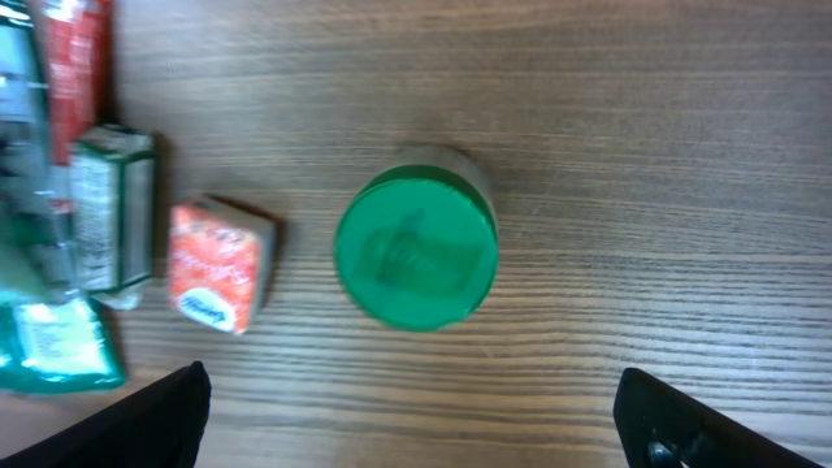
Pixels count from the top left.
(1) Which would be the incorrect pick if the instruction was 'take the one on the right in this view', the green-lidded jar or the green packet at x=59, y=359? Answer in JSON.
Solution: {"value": "the green packet"}
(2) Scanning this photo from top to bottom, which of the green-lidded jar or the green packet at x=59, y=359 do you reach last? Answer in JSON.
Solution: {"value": "the green packet"}
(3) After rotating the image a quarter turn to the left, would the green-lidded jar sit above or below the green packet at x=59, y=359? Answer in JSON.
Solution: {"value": "above"}
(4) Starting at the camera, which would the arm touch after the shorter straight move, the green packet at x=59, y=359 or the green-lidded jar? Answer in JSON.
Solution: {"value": "the green-lidded jar"}
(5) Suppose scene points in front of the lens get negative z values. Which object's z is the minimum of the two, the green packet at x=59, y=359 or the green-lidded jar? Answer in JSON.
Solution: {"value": "the green packet"}
